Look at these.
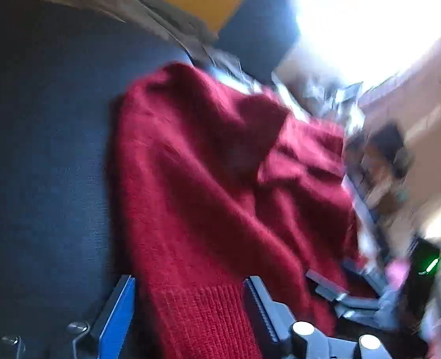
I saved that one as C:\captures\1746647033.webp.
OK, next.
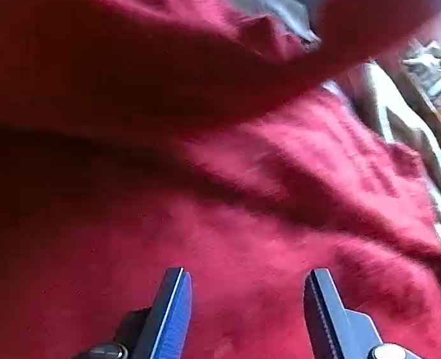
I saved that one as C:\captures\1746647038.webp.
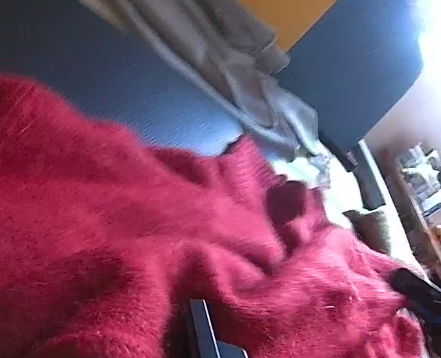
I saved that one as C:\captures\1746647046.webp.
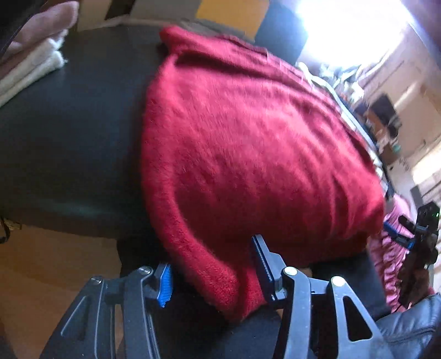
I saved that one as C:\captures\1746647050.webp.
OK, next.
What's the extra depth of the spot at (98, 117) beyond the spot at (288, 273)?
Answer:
0.041 m.
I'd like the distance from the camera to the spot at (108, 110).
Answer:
0.118 m.
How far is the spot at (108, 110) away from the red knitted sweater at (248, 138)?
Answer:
0.129 m.
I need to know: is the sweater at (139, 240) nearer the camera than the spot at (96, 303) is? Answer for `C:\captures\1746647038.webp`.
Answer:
No.
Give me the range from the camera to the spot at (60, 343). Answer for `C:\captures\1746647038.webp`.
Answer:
0.116 m.
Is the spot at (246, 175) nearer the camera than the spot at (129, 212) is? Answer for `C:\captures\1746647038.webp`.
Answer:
No.
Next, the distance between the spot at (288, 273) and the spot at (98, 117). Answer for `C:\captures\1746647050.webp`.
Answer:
0.180 m.
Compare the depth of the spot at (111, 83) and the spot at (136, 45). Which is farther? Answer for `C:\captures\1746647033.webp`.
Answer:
The spot at (136, 45).
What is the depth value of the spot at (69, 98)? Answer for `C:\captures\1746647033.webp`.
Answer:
0.177 m.
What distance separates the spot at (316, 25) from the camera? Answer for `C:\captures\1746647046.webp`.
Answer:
0.911 m.
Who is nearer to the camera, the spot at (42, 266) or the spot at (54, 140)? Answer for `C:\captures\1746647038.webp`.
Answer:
The spot at (42, 266).
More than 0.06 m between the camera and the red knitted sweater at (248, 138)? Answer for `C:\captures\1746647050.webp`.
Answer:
Yes.
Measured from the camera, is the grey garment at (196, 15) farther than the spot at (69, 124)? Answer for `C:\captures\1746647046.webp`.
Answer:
Yes.
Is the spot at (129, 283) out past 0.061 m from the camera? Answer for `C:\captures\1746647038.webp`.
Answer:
Yes.
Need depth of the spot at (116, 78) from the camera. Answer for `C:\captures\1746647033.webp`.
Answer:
0.236 m.
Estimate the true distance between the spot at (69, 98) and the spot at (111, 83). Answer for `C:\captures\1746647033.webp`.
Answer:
0.060 m.
